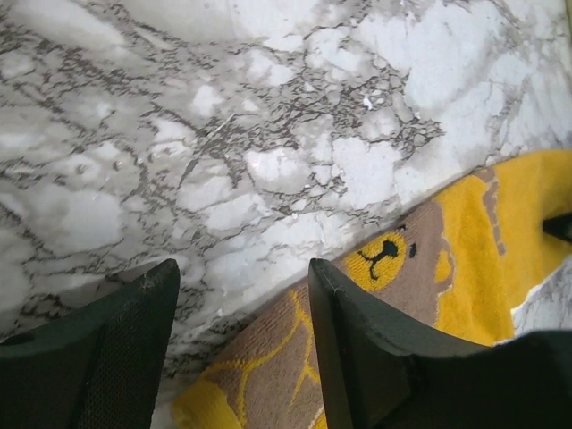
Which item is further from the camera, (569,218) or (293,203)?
(569,218)

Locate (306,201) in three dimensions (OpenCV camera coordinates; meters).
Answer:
(0.010, -0.007, 0.199)

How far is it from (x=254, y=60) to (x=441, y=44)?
185mm

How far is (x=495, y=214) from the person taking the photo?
1.090ft

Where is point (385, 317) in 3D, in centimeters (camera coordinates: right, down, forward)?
(2.3, 2.4, 9.0)

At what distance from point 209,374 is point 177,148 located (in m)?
0.090

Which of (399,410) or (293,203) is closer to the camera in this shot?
(399,410)

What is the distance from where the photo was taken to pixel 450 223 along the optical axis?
0.282 metres

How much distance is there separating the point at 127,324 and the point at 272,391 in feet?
0.316

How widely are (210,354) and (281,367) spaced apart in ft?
0.110

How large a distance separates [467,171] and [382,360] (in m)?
0.287

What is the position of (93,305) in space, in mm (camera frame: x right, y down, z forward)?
(-49, 23, 94)

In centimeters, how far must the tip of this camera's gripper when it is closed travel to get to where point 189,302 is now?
2.8

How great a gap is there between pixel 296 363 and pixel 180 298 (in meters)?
0.065

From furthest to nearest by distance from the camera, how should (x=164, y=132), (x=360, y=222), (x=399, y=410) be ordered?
1. (x=360, y=222)
2. (x=164, y=132)
3. (x=399, y=410)

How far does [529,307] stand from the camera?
39.7cm

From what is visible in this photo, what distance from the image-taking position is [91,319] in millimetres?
84

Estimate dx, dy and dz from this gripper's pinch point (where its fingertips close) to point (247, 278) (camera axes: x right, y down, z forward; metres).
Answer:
(-0.001, 0.008, 0.026)

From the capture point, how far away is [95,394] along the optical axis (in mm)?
74

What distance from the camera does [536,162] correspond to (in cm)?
39.4

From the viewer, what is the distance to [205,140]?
6.38 inches

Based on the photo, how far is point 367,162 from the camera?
0.234 metres

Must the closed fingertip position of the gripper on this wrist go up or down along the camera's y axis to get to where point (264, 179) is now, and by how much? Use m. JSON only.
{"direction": "up", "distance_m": 0.037}

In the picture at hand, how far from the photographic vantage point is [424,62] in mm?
282

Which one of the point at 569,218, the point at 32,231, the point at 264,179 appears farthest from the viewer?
the point at 569,218

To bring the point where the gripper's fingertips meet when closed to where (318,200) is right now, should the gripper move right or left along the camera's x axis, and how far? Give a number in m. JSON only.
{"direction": "right", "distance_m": 0.034}

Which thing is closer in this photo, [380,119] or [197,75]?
[197,75]
